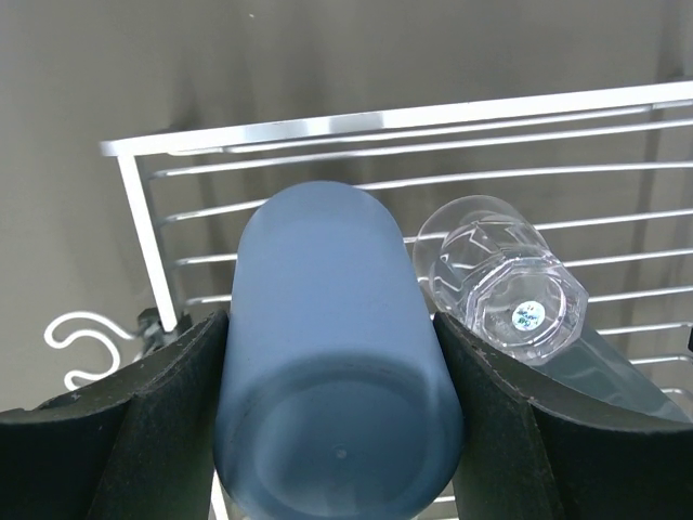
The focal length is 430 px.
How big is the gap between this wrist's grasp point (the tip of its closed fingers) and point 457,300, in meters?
0.062

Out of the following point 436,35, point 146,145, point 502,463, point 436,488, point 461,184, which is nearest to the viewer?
point 502,463

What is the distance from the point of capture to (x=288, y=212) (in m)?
0.170

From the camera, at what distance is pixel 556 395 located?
0.080m

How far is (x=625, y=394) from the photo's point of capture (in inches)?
7.18

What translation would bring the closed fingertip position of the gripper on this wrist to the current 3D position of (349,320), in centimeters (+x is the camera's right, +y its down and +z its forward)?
(0.4, -0.6, -3.9)

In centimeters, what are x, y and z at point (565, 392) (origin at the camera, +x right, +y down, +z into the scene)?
(4.3, 2.5, 8.2)

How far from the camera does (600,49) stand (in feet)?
0.782

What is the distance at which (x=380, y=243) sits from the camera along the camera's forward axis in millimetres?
152

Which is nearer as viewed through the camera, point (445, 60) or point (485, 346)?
point (485, 346)

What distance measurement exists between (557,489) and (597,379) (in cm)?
15.0

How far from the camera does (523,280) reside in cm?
16.3

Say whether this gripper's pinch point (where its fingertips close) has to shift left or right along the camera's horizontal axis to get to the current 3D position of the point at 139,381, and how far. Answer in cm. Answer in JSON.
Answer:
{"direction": "left", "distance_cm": 3.9}

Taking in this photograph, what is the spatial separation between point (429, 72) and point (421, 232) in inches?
3.61

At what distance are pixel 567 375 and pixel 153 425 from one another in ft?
0.603

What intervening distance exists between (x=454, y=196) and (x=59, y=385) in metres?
0.301

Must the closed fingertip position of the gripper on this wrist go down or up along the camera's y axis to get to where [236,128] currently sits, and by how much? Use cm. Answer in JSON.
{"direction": "up", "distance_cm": 7.0}

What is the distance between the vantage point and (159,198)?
256 millimetres

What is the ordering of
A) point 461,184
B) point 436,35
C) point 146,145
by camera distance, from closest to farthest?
point 146,145
point 436,35
point 461,184

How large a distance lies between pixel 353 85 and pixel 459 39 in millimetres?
64

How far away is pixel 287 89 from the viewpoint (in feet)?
0.784

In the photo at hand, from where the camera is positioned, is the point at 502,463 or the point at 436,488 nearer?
the point at 502,463

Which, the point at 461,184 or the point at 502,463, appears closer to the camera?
the point at 502,463

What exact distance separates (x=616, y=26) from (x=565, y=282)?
170 millimetres

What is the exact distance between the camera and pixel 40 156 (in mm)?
245

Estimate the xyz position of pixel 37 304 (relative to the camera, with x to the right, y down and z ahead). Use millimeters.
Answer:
(-203, 27, 276)

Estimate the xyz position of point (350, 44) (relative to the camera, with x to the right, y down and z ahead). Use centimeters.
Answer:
(0.2, -12.1, 23.3)
